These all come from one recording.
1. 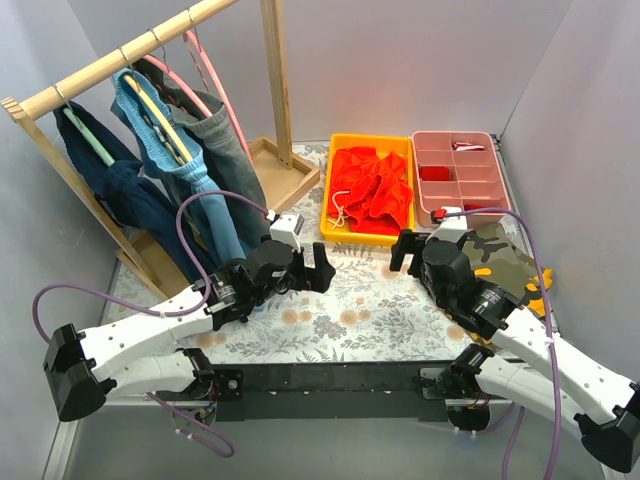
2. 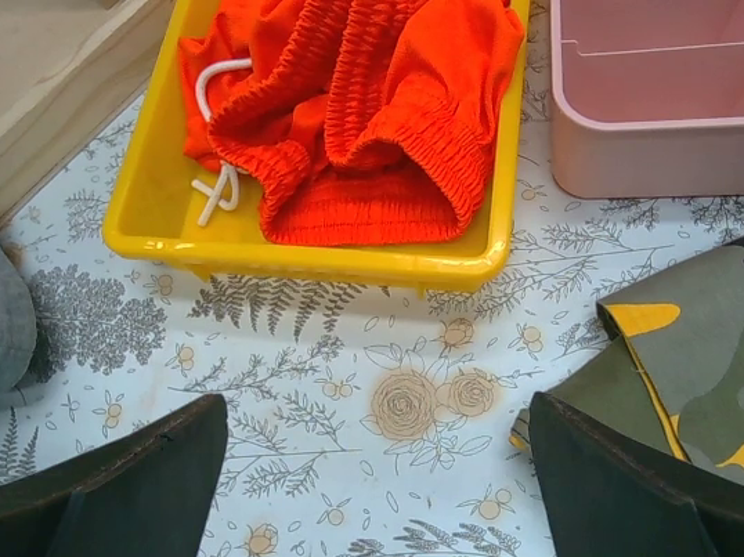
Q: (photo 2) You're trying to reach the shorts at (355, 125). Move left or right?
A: left
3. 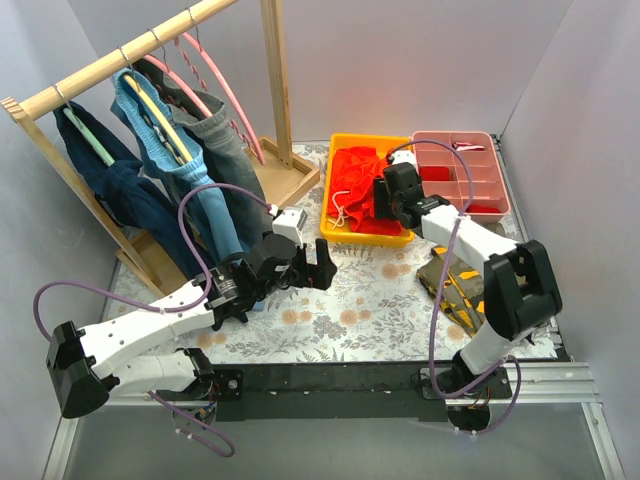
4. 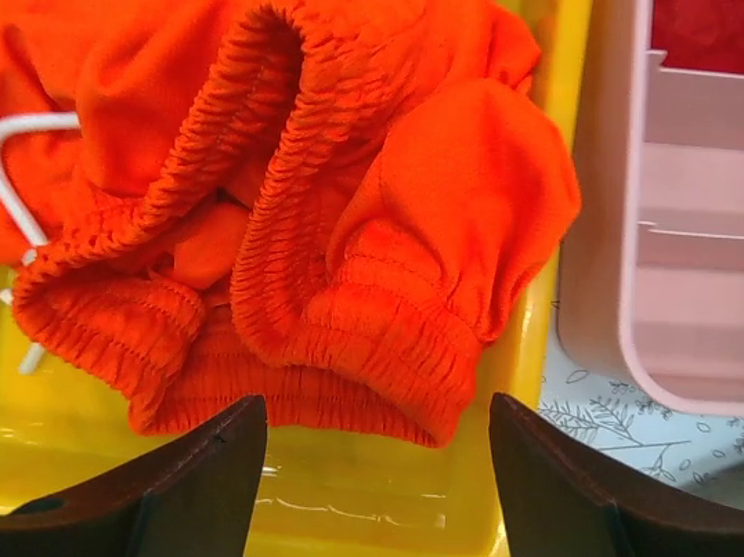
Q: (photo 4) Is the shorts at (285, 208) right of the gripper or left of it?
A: It's left for the shorts at (285, 208).
